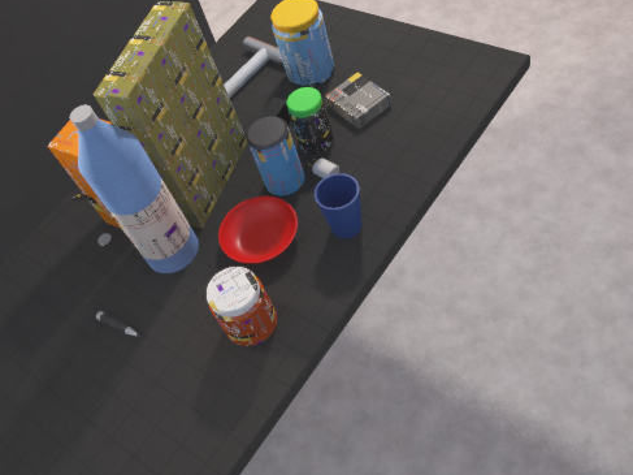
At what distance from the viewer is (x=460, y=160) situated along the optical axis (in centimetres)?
112.1

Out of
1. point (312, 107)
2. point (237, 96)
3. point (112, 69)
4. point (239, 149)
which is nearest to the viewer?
point (112, 69)

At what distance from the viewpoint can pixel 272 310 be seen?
973 millimetres

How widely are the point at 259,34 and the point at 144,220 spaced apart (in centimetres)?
56.5

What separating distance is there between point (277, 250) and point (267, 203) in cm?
8.6

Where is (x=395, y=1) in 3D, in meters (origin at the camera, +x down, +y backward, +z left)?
(-0.934, -2.796, -0.314)

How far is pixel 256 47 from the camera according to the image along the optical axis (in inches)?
52.08

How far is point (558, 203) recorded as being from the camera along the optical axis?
6.902 feet

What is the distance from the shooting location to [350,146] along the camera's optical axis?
116.2cm

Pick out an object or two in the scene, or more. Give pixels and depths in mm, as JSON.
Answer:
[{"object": "box", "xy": [176, 108], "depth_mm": 999}, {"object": "jar", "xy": [302, 40], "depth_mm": 1174}]

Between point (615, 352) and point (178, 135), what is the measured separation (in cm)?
132.8

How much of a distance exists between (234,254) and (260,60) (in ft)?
1.410

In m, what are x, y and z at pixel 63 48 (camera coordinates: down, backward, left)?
(-0.389, -1.426, 0.523)

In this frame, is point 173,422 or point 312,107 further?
point 312,107

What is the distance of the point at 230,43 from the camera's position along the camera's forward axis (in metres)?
1.385

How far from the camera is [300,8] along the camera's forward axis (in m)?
1.176

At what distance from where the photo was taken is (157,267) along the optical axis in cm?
107.9

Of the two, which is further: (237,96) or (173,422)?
(237,96)
